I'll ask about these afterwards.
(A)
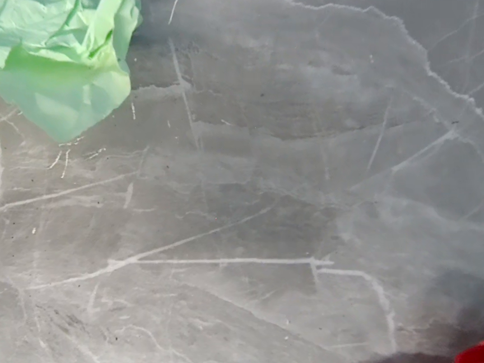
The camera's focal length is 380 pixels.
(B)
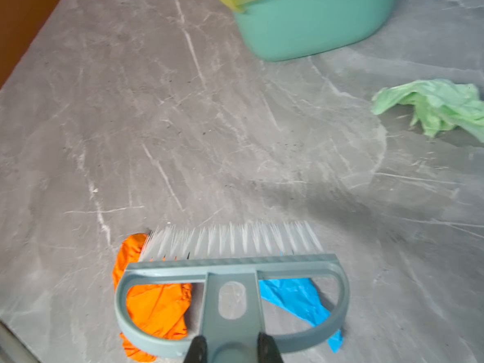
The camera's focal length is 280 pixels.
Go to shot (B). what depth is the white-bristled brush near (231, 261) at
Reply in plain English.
About 4.6 inches from the camera.

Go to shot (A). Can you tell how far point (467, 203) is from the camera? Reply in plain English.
Somewhere near 6.9 inches.

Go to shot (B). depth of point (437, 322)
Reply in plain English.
That's 8.6 inches.

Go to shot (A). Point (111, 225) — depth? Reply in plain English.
Its depth is about 6.6 inches.

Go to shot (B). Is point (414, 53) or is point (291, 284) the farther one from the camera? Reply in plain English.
Point (414, 53) is the more distant one.

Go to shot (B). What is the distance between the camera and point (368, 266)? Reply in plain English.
The camera is 9.8 inches from point (368, 266).

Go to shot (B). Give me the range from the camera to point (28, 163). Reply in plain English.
Depth: 17.9 inches.

